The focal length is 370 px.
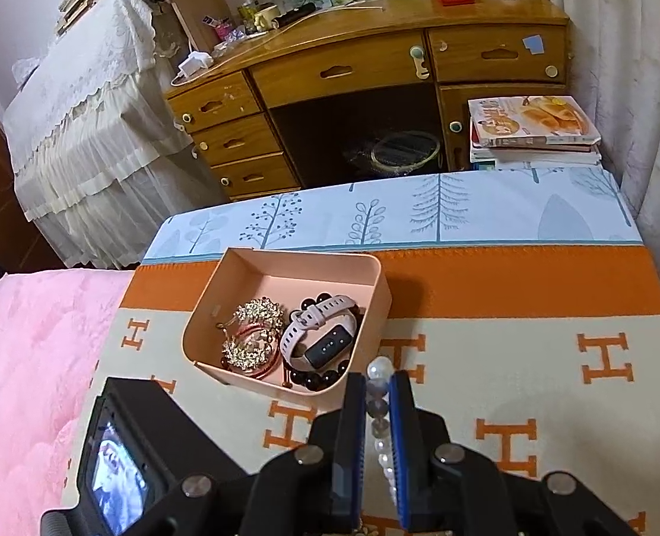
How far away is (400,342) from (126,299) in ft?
1.352

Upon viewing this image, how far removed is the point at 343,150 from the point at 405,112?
0.266m

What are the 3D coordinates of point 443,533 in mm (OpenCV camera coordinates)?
(72, 182, 191)

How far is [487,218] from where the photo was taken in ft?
1.142

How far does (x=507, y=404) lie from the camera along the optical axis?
232 mm

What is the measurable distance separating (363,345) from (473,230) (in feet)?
0.563

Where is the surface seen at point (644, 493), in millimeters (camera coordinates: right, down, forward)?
(216, 159, 144)

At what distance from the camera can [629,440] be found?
0.570 feet

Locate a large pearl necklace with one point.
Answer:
(379, 372)

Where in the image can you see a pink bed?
(19, 354)

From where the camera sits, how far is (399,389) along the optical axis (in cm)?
10.3

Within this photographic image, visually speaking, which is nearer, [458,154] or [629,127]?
[629,127]

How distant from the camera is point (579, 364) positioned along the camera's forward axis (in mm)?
226

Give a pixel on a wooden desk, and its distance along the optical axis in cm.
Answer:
[375, 57], 79.5 cm

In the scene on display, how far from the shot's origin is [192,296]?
1.416ft

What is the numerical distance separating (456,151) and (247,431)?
3.007 ft

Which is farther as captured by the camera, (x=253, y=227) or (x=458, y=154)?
(x=458, y=154)

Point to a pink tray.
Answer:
(375, 295)

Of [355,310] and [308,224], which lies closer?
[355,310]

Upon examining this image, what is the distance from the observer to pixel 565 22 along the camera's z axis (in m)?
0.549

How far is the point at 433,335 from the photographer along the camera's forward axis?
11.45 inches
